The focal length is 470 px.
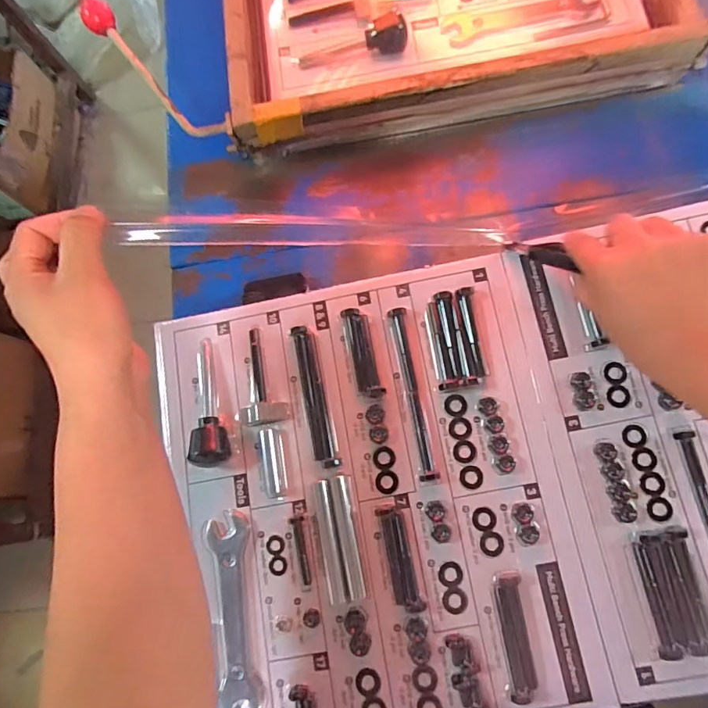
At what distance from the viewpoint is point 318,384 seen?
1.427 ft

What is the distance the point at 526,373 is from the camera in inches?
16.37

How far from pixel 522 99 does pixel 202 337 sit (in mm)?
408

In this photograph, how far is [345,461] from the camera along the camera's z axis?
41.7 cm

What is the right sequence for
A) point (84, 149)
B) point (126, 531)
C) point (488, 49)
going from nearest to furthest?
point (126, 531), point (488, 49), point (84, 149)

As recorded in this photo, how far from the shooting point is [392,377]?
0.429 m

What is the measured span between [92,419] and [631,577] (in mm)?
414

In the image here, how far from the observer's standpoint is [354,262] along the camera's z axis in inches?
19.25

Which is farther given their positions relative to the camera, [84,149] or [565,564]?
[84,149]

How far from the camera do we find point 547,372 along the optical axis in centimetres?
41.4

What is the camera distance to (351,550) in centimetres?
39.6

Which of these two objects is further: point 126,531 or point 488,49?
point 488,49

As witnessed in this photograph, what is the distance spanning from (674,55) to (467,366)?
0.376 metres

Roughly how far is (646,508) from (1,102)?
2.447 metres

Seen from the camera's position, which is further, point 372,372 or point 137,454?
point 372,372

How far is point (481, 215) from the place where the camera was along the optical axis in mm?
482

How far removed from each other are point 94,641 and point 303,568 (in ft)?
0.565

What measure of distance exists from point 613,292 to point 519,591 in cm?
24.8

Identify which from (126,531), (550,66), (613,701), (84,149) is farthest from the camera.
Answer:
(84,149)

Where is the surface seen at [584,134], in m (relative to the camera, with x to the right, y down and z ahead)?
(0.245, -0.233, 0.491)

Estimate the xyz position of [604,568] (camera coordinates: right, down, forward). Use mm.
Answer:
(205, 175, 375)

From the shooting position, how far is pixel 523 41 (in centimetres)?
49.8

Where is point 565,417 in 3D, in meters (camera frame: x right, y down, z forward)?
(0.185, 0.056, 0.403)
